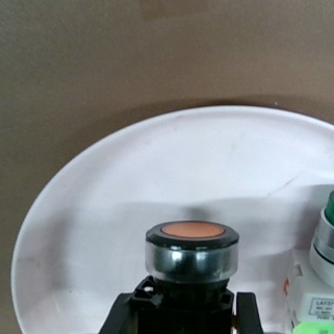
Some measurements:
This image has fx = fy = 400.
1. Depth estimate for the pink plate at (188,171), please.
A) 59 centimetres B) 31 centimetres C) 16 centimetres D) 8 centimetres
C
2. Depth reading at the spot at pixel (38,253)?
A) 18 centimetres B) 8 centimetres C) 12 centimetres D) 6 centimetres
A
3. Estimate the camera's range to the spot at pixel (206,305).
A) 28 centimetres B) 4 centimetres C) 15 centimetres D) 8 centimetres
C
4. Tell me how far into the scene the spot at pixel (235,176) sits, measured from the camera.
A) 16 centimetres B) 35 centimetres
A
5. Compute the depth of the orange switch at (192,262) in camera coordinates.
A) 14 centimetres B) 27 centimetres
A
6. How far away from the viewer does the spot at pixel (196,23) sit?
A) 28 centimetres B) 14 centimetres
B
